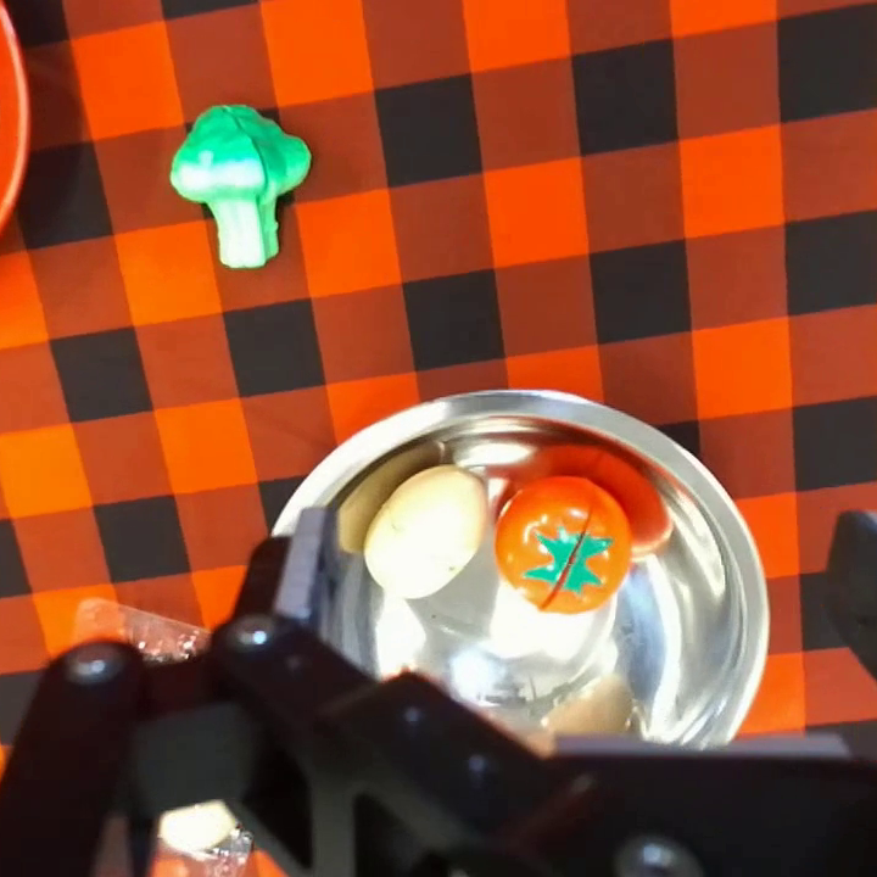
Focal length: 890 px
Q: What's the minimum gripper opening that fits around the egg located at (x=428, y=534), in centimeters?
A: approximately 4.5cm
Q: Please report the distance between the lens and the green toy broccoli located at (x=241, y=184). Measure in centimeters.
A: approximately 33.1cm
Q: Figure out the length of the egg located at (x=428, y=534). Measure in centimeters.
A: approximately 6.3cm
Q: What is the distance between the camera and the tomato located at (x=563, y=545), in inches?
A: approximately 14.5in
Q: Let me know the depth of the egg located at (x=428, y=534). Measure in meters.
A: approximately 0.380m
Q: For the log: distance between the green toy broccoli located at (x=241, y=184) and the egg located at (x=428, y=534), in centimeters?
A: approximately 15.9cm
